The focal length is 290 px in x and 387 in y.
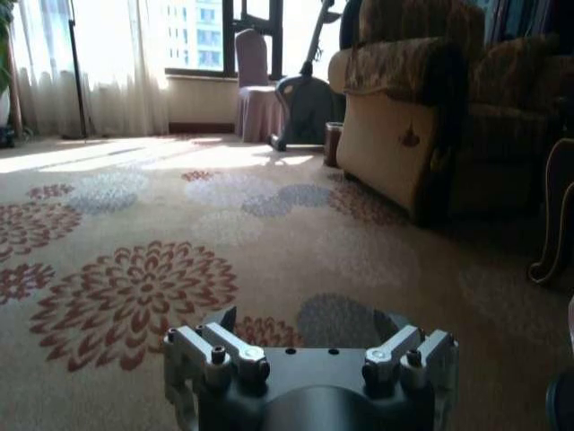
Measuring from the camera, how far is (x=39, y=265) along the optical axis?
1.035 metres

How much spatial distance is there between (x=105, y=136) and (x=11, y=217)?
1932 millimetres

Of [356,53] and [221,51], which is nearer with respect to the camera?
[356,53]

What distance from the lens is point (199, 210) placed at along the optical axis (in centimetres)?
152.2

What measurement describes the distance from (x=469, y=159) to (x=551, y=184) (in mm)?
431

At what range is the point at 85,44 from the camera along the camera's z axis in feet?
9.276

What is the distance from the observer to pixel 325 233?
4.500 feet

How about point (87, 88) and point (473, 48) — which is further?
point (87, 88)

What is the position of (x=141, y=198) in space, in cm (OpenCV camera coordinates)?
(-82.6, -8.5, 160.5)

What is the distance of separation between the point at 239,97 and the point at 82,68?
155.1 cm

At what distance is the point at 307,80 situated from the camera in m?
2.888

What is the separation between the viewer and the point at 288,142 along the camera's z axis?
9.743 ft

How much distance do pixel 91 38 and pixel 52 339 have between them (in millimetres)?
2916

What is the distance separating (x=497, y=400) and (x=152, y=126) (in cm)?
340.0

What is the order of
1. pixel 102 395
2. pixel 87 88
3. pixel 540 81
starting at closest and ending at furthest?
pixel 102 395, pixel 540 81, pixel 87 88

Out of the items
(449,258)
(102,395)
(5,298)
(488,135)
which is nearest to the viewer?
(102,395)

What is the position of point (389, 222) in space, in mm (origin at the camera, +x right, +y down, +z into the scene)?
(522, 11, 1537)

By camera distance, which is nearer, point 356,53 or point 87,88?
point 356,53

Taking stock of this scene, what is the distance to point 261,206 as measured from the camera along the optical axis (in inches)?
63.56

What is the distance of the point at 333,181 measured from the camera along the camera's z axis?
2081 millimetres

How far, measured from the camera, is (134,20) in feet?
9.566

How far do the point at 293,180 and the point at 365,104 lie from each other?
60.0 centimetres

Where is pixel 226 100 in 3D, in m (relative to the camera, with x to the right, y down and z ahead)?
(-0.770, -1.072, 3.489)
